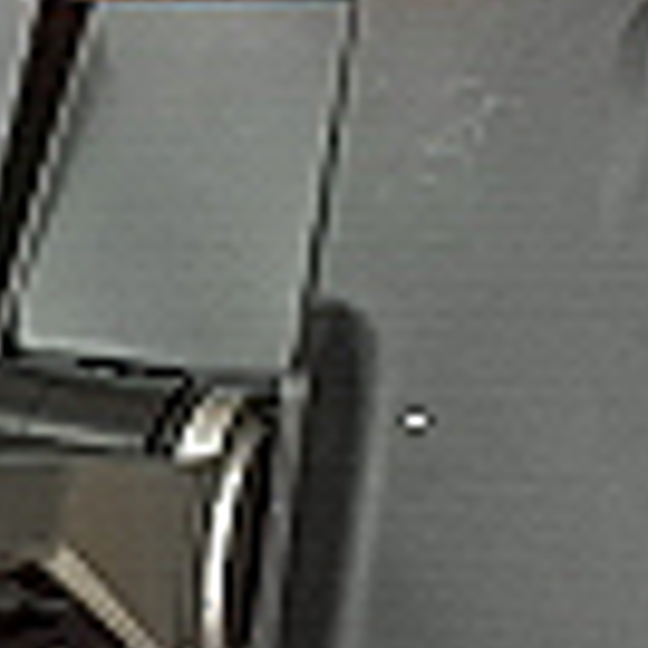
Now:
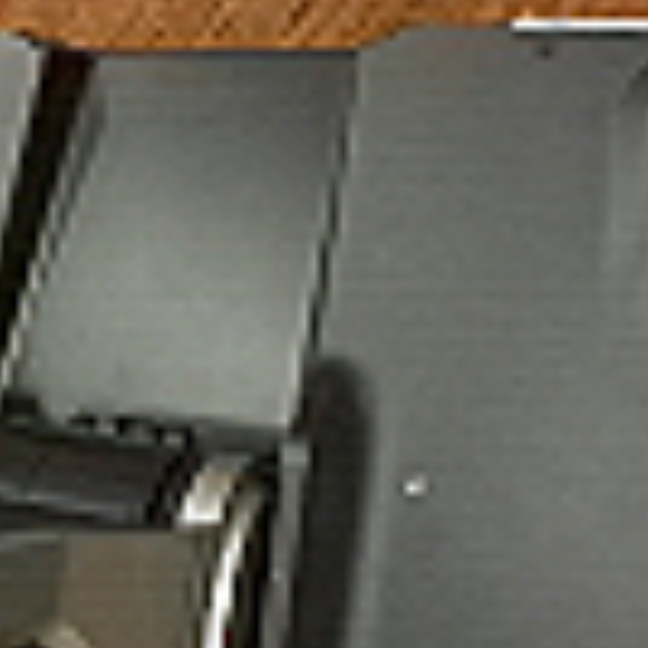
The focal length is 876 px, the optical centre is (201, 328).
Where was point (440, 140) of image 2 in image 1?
[439, 77]
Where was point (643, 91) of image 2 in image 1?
[644, 25]
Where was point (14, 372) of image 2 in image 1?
[15, 312]
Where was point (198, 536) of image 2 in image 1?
[198, 468]
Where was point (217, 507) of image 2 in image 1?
[216, 438]
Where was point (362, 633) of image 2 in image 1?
[363, 566]
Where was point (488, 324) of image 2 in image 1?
[488, 260]
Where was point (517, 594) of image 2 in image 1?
[516, 526]
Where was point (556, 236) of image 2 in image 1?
[556, 172]
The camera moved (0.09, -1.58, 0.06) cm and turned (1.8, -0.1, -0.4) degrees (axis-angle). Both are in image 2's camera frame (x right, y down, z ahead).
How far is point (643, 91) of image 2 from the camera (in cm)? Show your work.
Same point in image 1: (644, 25)
Lens distortion: small
Without the rotation = (644, 25) rotated by (-1.8, 0.1, 0.4) degrees = (643, 58)
Disparity in y = 58 - 91 = -33 px
Pixels from centre = 58 - 328 = -270 px
Depth = (focal length * move down - pixels from centre * move ahead) / disparity = (876 * (-1.58) - (-270) * 0.06) / (-33) = (-1384.08 - (-16.2)) / (-33) = -1367.88 / (-33) = 41.5 cm
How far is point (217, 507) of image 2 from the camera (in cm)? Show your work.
Same point in image 1: (216, 438)
Lens distortion: small
Without the rotation = (216, 438) rotated by (-1.8, 0.1, 0.4) degrees = (217, 466)
Disparity in y = 466 - 507 = -41 px
Pixels from centre = 466 - 328 = 138 px
Depth = (focal length * move down - pixels from centre * move ahead) / disparity = (876 * (-1.58) - 138 * 0.06) / (-41) = (-1384.08 - 8.28) / (-41) = -1392.36 / (-41) = 34.0 cm
